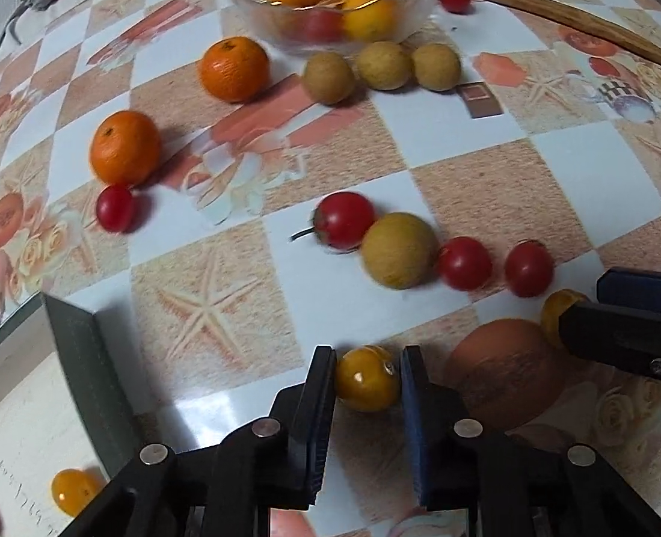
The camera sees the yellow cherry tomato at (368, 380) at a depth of 10.7 centimeters.
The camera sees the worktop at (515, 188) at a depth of 14.6 centimeters.
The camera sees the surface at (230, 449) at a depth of 7.3 centimeters.
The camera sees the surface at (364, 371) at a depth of 10.8 centimeters.
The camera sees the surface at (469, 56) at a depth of 17.7 centimeters.
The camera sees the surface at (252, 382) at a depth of 13.0 centimeters.
